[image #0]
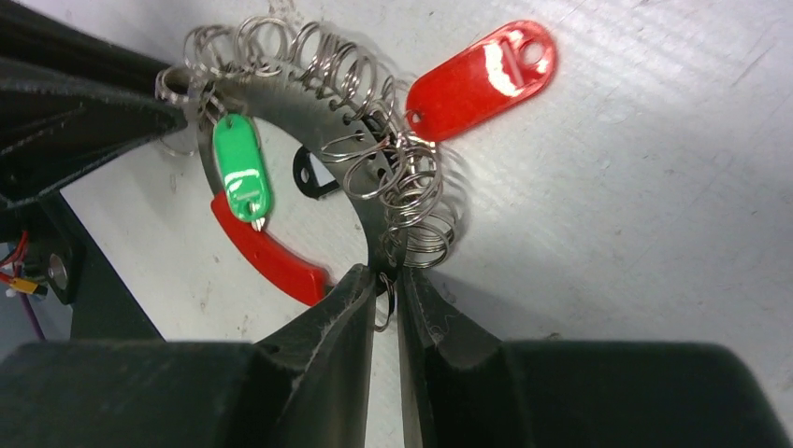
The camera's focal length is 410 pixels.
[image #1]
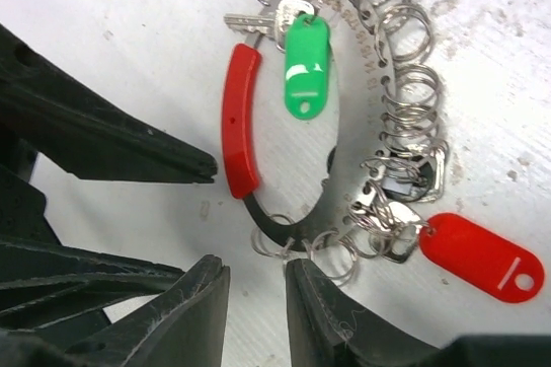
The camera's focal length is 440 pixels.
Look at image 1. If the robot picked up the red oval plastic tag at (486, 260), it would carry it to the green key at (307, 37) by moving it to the left in the frame.
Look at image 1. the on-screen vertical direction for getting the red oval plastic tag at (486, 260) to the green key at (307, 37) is up
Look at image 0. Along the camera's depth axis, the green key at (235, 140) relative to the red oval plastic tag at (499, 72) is farther.
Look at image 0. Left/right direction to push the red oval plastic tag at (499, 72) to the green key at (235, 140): left.
